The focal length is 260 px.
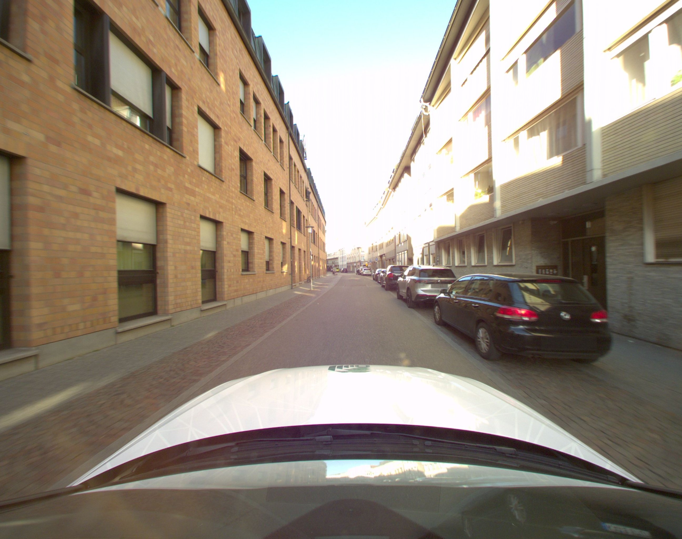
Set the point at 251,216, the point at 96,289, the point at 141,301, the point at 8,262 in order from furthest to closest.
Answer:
the point at 251,216 > the point at 141,301 > the point at 96,289 > the point at 8,262

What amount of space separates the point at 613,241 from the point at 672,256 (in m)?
1.10

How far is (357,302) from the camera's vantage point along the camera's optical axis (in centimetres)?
1078

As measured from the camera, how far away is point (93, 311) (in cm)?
526

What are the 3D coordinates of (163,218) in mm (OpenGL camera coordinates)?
(-5221, 1406, -7320)

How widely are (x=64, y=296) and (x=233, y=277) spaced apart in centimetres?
626

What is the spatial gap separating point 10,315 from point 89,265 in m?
1.31

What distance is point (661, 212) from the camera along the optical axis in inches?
191

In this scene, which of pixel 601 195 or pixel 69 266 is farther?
pixel 601 195

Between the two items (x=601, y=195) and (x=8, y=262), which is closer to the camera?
(x=8, y=262)

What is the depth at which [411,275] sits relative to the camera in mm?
9903

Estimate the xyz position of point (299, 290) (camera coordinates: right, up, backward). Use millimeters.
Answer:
(-3238, -1586, -17834)

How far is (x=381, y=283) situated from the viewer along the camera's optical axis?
23.1m

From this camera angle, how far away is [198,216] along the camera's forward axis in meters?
8.71

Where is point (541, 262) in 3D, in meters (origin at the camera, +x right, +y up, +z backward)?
(6.37, 0.19, -8.31)

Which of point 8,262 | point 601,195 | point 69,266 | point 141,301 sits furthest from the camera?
point 141,301

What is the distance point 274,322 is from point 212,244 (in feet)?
15.4

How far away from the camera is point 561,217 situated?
8.11m

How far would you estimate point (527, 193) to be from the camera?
304 inches

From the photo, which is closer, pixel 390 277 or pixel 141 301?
pixel 141 301

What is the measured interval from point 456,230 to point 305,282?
1717cm

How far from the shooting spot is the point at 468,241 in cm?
1255

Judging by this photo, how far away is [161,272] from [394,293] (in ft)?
34.9
